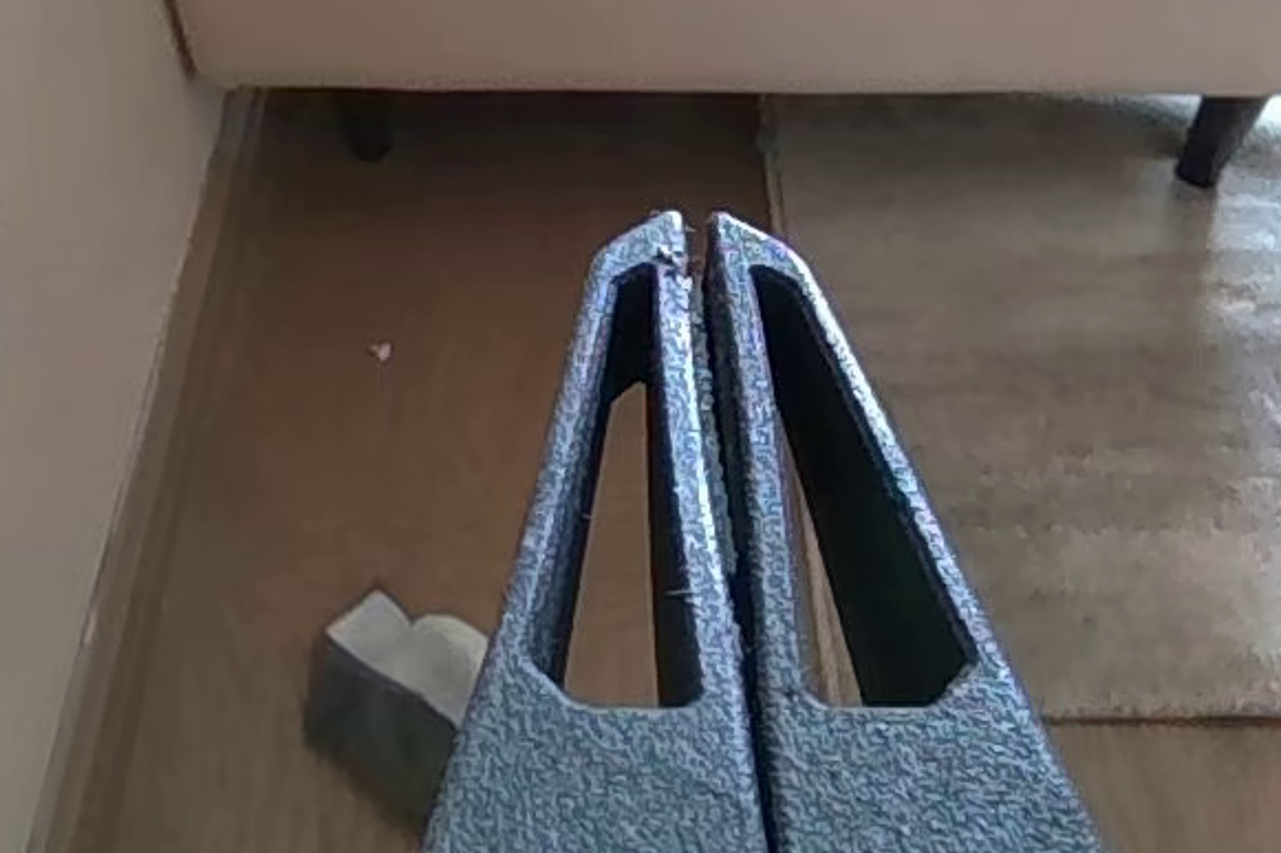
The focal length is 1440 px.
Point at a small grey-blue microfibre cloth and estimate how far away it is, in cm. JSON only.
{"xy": [397, 686], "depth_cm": 80.9}
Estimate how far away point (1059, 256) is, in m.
1.05
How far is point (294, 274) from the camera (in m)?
1.05
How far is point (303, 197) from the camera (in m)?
1.10
